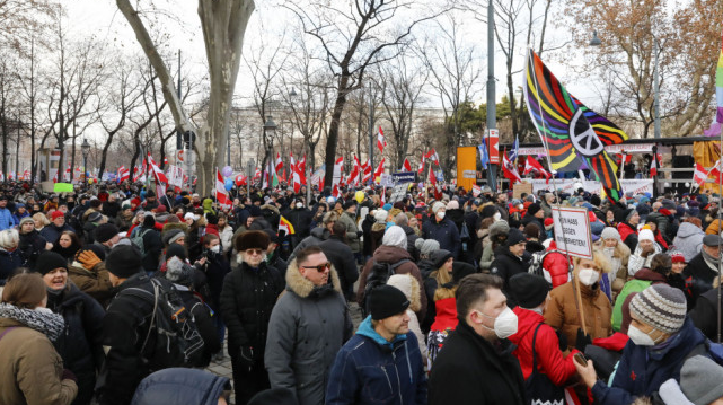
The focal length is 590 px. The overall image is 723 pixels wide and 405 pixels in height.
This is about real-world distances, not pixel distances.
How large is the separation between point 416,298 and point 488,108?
14.8 meters

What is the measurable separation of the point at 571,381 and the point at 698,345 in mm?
813

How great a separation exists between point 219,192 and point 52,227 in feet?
18.4

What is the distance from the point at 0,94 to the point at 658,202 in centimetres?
4127

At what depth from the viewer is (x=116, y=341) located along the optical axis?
12.1 feet

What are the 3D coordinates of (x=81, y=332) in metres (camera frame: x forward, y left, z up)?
(3.99, 1.90, -0.88)

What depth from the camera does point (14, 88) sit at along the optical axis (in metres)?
37.1

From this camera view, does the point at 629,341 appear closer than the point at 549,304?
Yes

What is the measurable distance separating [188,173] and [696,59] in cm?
2546

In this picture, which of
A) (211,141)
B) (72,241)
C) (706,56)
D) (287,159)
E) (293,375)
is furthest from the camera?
(287,159)

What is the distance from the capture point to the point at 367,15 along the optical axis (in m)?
22.1

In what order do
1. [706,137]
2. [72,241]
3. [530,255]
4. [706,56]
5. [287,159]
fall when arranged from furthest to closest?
[287,159] → [706,56] → [706,137] → [72,241] → [530,255]

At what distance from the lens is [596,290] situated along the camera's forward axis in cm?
478

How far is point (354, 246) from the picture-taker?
11149 millimetres

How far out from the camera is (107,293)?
19.0ft

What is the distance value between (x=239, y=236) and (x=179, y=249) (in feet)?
3.72

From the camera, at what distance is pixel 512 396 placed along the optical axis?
2924 millimetres

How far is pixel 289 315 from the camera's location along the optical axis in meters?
4.09

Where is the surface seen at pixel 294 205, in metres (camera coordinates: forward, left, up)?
(13.07, 1.48, -0.07)

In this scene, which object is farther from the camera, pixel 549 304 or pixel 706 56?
pixel 706 56

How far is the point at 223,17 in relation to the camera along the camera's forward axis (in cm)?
1639

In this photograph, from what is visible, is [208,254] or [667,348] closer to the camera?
[667,348]

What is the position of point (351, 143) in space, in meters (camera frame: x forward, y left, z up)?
(67.11, 1.17, 6.69)
